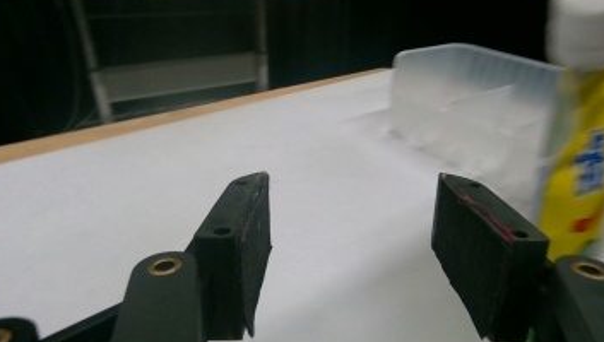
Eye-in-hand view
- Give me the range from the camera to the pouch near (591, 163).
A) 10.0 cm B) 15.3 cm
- B
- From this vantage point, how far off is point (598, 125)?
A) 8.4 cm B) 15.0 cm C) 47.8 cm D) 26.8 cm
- B
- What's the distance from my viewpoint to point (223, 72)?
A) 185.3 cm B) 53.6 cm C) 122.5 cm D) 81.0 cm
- A
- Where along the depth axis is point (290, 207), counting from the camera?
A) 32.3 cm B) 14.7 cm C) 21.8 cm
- A
